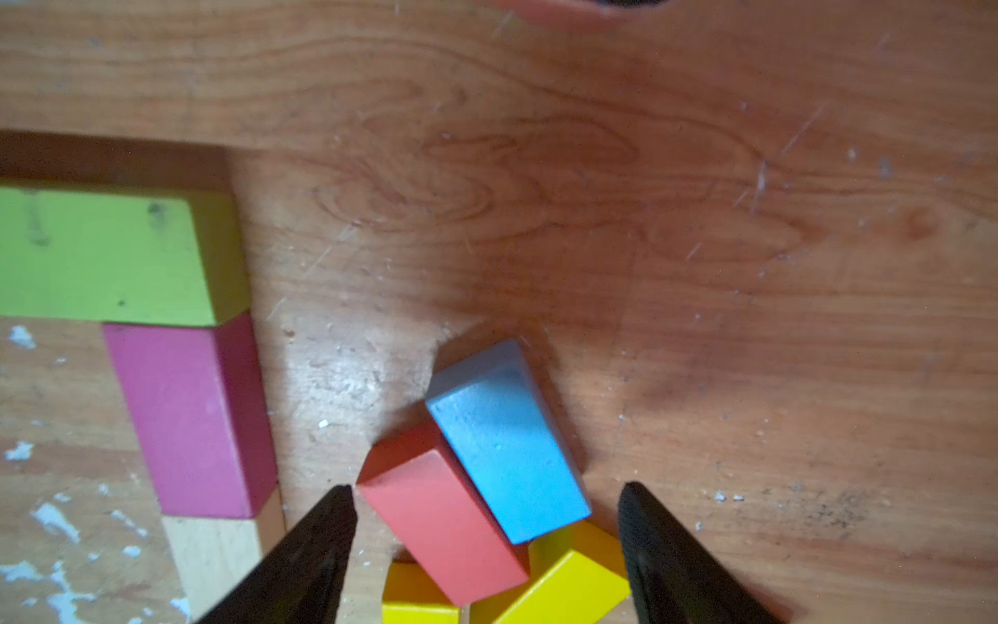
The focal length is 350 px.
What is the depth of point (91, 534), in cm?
13.3
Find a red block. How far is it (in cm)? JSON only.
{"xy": [414, 484], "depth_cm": 10.6}
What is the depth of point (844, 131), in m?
0.089
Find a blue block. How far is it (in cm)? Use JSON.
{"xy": [486, 406], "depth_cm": 9.8}
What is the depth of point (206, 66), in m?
0.083
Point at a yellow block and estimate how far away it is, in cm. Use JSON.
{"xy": [577, 588], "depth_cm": 12.1}
